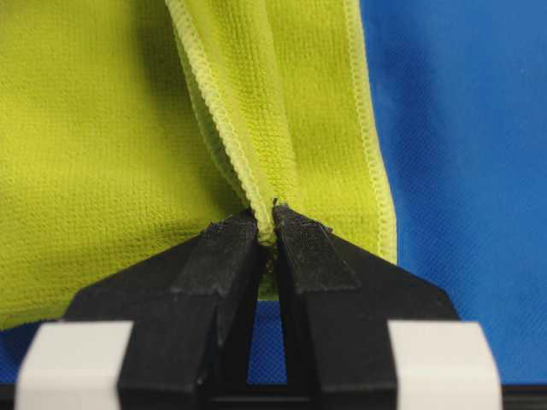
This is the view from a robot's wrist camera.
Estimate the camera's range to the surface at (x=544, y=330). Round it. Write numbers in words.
eighteen centimetres
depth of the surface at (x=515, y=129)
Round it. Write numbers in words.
twenty centimetres
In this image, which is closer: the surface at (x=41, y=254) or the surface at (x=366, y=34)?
the surface at (x=41, y=254)
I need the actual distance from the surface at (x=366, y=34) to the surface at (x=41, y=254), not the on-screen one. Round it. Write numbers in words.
fourteen centimetres
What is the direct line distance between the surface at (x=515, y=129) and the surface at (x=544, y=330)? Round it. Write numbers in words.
seven centimetres
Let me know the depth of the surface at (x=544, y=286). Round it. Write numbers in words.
eighteen centimetres
